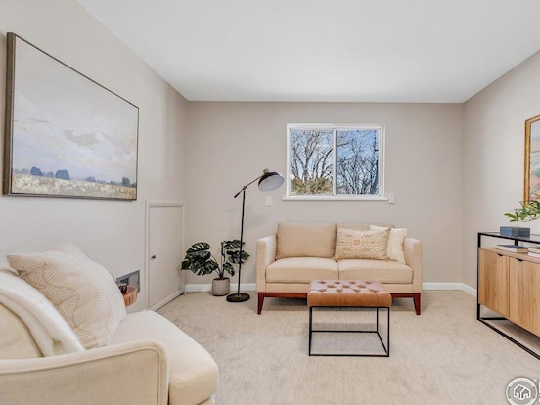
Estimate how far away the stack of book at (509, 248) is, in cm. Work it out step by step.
Edge pixels: (496, 245), (528, 251)
True size: about 25.8 cm
Apparent size = sqrt((528 - 496)^2 + (251 - 245)^2) = 33 px
Focal length: about 340 px
Depth = focal length * true size / apparent size = 340 * 25.8 / 33 = 265.8 cm
